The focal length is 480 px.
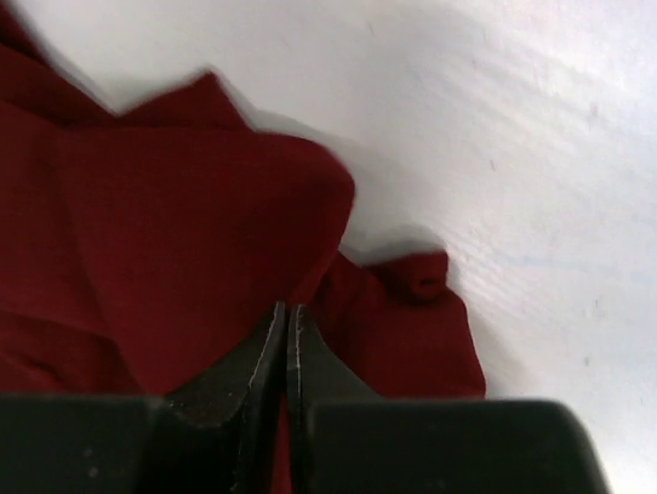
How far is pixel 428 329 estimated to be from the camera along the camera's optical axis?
18.5 centimetres

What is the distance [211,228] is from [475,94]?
0.347ft

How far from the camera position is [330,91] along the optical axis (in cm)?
17.7

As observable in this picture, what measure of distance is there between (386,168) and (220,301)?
81mm

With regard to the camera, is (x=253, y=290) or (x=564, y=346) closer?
(x=253, y=290)

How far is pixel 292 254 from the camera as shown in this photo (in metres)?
0.175

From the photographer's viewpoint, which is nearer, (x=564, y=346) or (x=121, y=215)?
(x=121, y=215)

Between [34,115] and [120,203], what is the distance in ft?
0.168

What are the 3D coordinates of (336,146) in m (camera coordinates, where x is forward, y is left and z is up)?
(0.185, -0.003, 0.039)

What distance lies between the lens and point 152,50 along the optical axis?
7.11 inches

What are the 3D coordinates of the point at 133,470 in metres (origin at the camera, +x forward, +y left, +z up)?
(0.029, 0.012, -0.014)

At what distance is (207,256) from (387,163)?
7.6cm

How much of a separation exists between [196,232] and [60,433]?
14.6 cm

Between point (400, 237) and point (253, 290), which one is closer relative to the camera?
point (253, 290)

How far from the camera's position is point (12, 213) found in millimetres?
184

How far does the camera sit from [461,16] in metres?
0.162

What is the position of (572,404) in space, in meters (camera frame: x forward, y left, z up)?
(0.214, -0.109, -0.071)

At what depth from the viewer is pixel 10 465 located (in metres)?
0.029

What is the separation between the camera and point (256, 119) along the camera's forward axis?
0.607 ft

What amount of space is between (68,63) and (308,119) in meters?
0.100

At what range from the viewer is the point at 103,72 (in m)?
0.186
